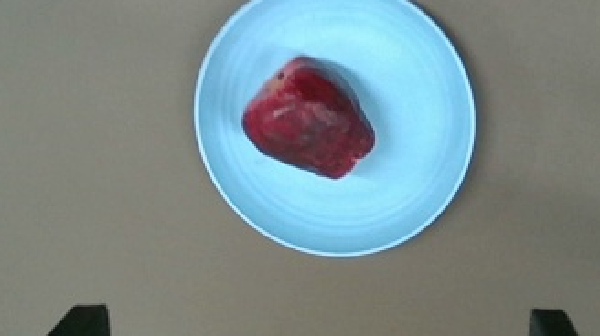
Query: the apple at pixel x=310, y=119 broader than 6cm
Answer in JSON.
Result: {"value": true}
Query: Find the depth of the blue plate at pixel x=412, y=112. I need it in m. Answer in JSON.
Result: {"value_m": 0.503}
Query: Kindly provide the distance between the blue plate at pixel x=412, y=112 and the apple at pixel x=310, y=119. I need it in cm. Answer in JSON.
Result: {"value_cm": 8.7}
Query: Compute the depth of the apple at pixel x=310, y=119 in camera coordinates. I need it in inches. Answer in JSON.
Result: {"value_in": 17.7}
